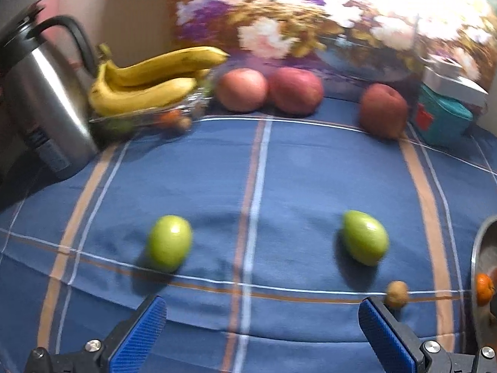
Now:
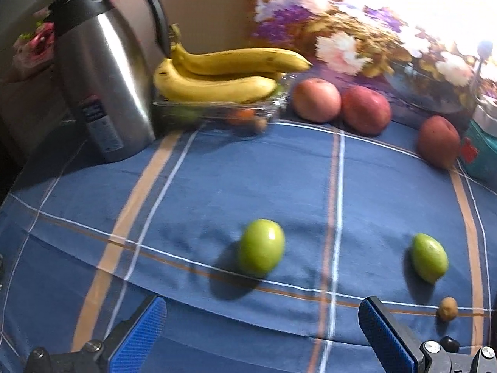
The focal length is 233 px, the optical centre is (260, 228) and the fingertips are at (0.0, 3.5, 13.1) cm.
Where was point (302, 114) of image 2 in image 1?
[227, 106]
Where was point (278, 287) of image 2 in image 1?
[190, 281]
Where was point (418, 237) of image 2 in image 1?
[348, 216]
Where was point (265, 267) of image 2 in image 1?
[169, 261]
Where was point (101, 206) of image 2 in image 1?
[53, 222]
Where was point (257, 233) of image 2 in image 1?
[159, 229]
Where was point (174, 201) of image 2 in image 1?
[107, 209]
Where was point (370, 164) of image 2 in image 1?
[300, 145]
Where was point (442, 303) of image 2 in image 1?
[388, 289]
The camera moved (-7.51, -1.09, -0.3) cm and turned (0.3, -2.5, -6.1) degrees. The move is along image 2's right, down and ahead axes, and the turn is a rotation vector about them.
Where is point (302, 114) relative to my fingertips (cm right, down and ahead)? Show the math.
Same point in image 1: (227, 106)
Lens distortion: too large to triangulate
Depth by eye ≈ 30.1 cm
Right of the camera ≈ 6.0 cm
Down from the camera ≈ -16.3 cm
From the fingertips = (right, down, depth) - fingertips = (6.0, -16.3, 30.1) - (0.0, 3.5, 13.1) = (6.0, -19.8, 17.0) cm
Between the fingers? no
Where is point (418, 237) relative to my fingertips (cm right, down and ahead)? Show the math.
Same point in image 1: (348, 216)
Lens distortion: too large to triangulate
Depth by eye ≈ 20.1 cm
Right of the camera ≈ 16.4 cm
Down from the camera ≈ 1.0 cm
From the fingertips = (right, down, depth) - fingertips = (16.4, 1.0, 20.1) - (0.0, 3.5, 13.1) = (16.4, -2.5, 7.0) cm
Between the fingers? no
